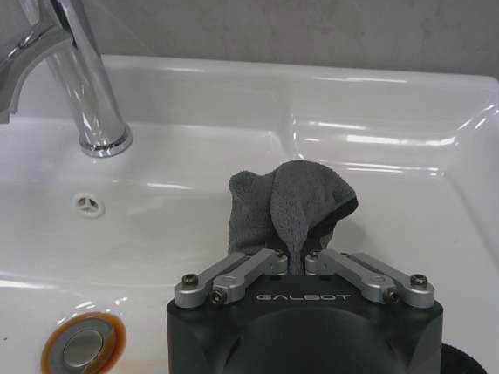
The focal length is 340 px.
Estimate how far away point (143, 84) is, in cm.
34.6
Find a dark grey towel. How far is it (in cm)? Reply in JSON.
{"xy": [293, 204], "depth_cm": 18.7}
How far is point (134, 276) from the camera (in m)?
0.348
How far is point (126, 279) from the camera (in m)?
0.348
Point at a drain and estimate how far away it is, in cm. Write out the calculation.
Location: (88, 206)
Edge pixels: (76, 195), (99, 215)
Apparent span = sqrt((99 - 76)^2 + (215 - 195)^2) = 30 px
Physical span ≈ 2.8 cm
Distance = focal length * physical span / apparent span = 340 * 2.8 / 30 = 31.7 cm
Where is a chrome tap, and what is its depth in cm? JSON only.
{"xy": [58, 37], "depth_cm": 25.1}
